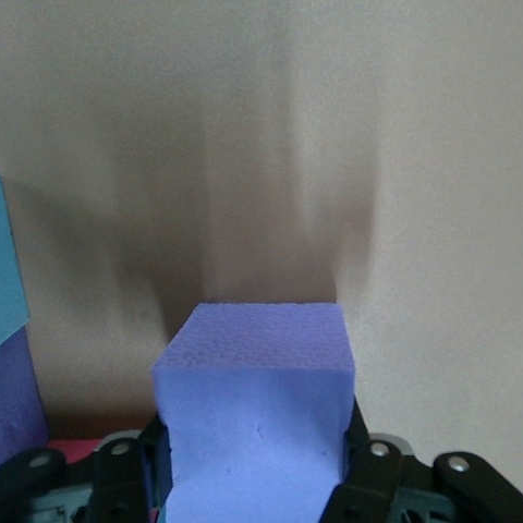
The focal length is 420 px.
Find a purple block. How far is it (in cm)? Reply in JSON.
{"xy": [255, 378], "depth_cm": 11.9}
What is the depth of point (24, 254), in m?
0.164
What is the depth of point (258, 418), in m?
0.122
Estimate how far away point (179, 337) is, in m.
0.139
